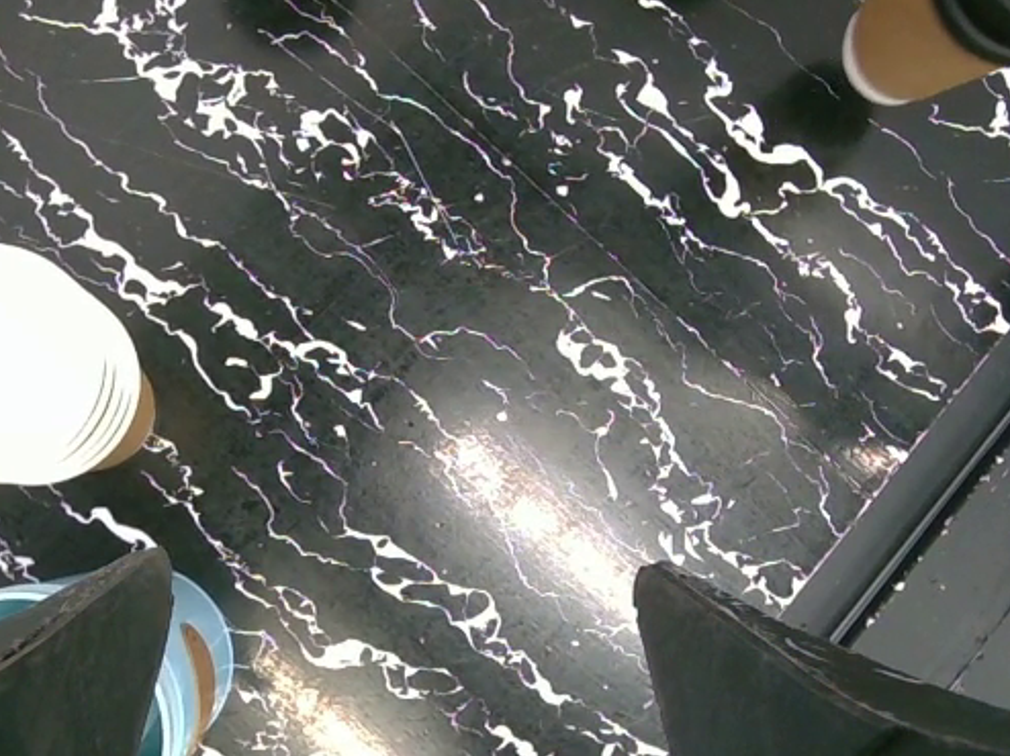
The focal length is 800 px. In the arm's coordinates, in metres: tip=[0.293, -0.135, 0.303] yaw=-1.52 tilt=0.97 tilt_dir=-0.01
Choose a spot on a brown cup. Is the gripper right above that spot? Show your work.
Brown cup: at (902, 56)
Going straight down, the gripper lands at: (367, 560)
Gap right in the picture ≈ 0.270 m
Gap up in the picture ≈ 0.263 m
Picture right, in the arm's axes = (cos(yaw), sin(yaw)) = (cos(-1.52), sin(-1.52)) = (0.051, -0.999)
Picture up, in the arm's axes = (-sin(yaw), cos(yaw)) = (0.999, 0.051)
Move = gap right · picture right + gap up · picture up = 0.270 · (0.051, -0.999) + 0.263 · (0.999, 0.051) = (0.277, -0.256) m
Target = tip + move = (0.293, -0.135) + (0.277, -0.256) = (0.570, -0.391) m
Length of the move = √(0.277² + (-0.256)²) = 0.377 m
Lined up (within 0.02 m)? 0.377 ≥ 0.02, so no
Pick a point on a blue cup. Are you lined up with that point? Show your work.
Blue cup: at (176, 705)
Going straight down, the gripper lands at: (367, 560)
Gap right in the picture ≈ -0.072 m
Gap up in the picture ≈ -0.051 m
Picture right, in the arm's axes = (cos(yaw), sin(yaw)) = (cos(-1.52), sin(-1.52)) = (0.051, -0.999)
Picture up, in the arm's axes = (-sin(yaw), cos(yaw)) = (0.999, 0.051)
Move = gap right · picture right + gap up · picture up = -0.072 · (0.051, -0.999) + (-0.051) · (0.999, 0.051) = (-0.055, 0.069) m
Target = tip + move = (0.293, -0.135) + (-0.055, 0.069) = (0.238, -0.066) m
Length of the move = √((-0.055)² + 0.069²) = 0.088 m
Lined up (within 0.02 m)? 0.088 ≥ 0.02, so no
